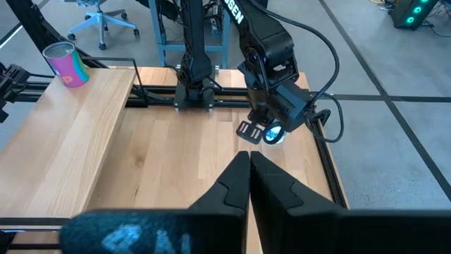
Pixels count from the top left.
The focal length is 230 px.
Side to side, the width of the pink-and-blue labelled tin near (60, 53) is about 6.5 centimetres.
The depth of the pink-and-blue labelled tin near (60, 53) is 52.6 centimetres.
